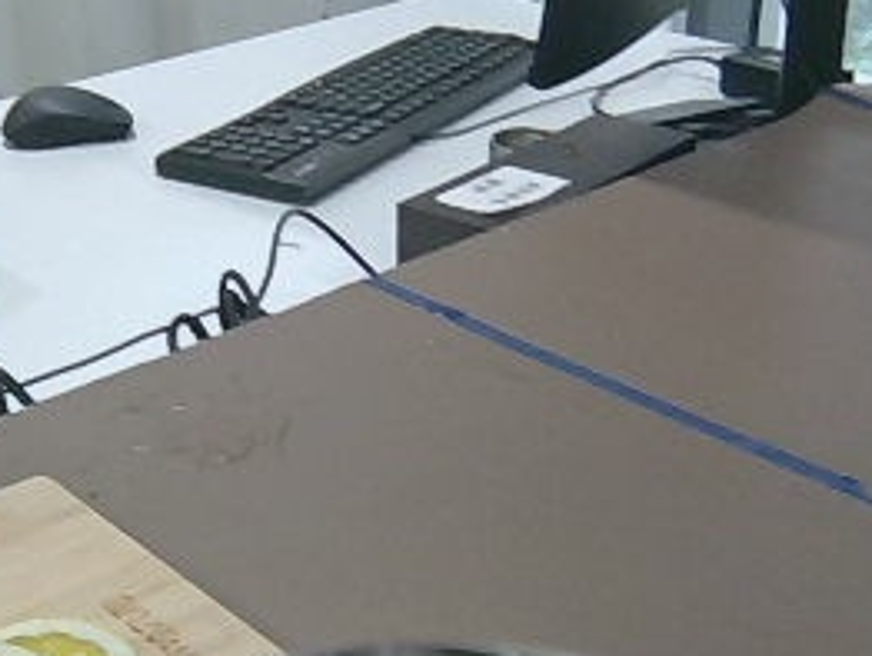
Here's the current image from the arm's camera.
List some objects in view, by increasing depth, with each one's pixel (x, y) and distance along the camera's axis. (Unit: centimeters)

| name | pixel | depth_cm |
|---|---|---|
| black keyboard | [301, 144] | 119.7 |
| black computer mouse | [41, 118] | 126.2 |

